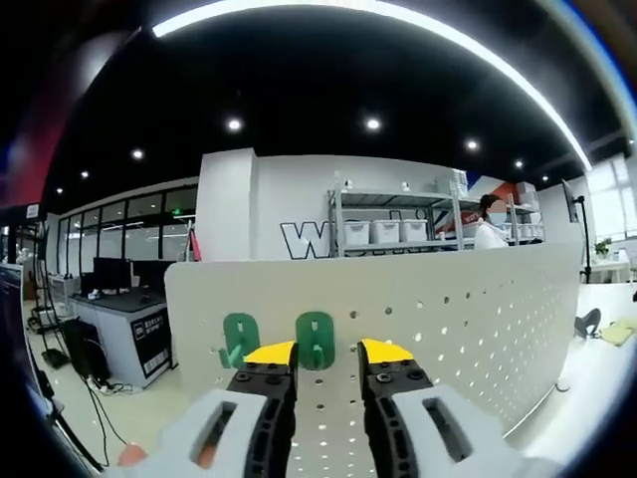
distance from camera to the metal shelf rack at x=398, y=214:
274.8 cm
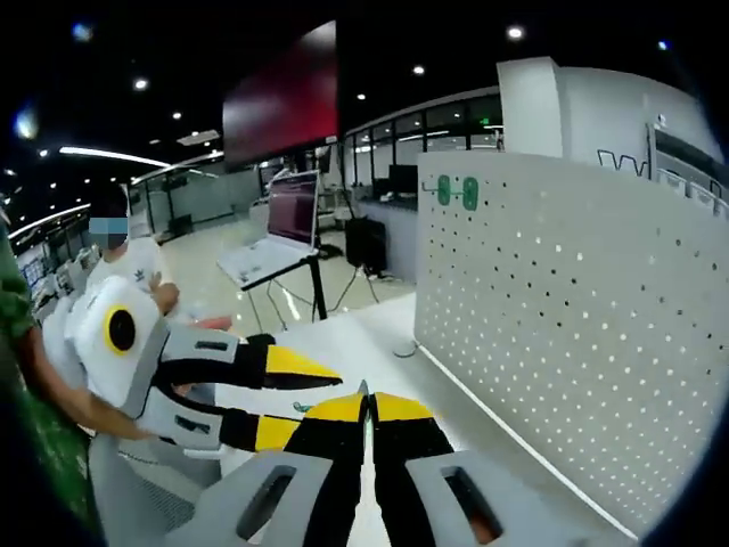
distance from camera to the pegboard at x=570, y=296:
18.0 cm
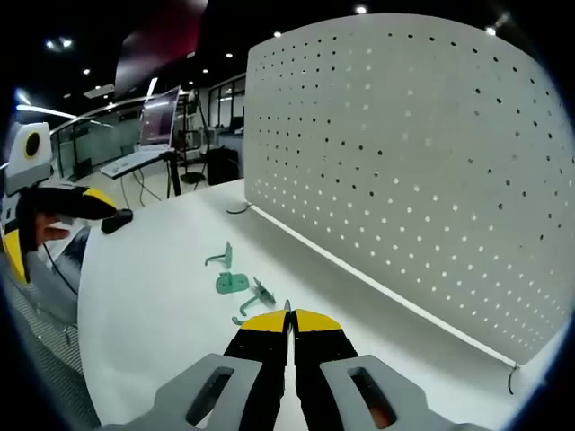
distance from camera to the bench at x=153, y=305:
18.4 cm
